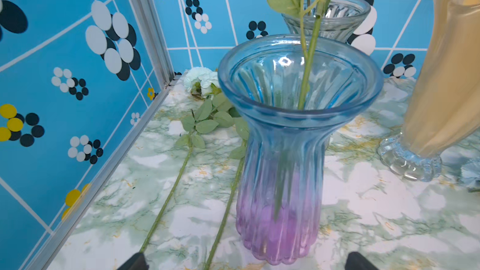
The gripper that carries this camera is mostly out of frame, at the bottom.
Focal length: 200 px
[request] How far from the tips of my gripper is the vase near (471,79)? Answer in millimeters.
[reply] 293 mm in a straight line.
